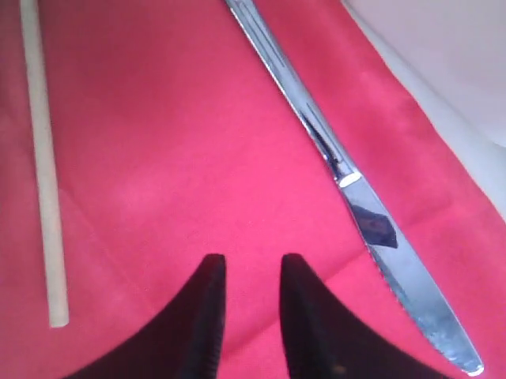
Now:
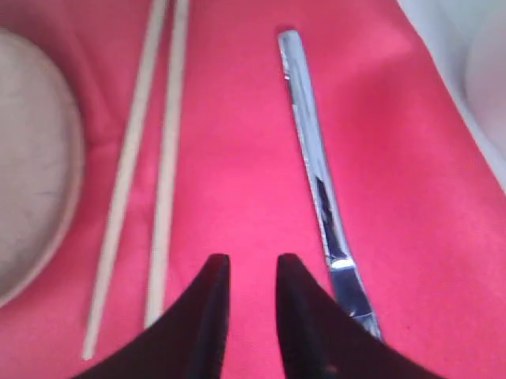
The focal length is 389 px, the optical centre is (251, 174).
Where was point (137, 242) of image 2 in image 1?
[14, 176]
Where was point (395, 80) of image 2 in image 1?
out of view
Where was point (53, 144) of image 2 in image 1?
out of view
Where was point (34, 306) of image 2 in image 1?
out of view
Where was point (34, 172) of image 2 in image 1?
out of view
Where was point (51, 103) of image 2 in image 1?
out of view
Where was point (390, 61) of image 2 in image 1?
out of view
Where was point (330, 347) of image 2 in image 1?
on the gripper
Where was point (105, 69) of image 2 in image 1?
out of view
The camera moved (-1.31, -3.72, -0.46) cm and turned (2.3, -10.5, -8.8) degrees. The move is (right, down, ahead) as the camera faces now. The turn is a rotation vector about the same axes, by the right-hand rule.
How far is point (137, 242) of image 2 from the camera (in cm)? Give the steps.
Same point in image 1: (14, 176)
Lens distortion: small
Without the rotation = (14, 176) rotated by (-2.3, 10.5, 8.8) degrees = (104, 163)
Parallax in y = 163 - 242 = -79 px
Pixels from centre = 163 - 174 = -11 px
Depth = (focal length * move down - pixels from centre * move ahead) / parallax = (389 * (-3.72) - (-11) * (-0.46)) / (-79) = (-1447.08 - 5.06) / (-79) = -1452.14 / (-79) = 18.4 cm
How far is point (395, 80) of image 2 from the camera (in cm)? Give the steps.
Same point in image 1: out of view, so can't triangulate
Depth: about 17.2 cm
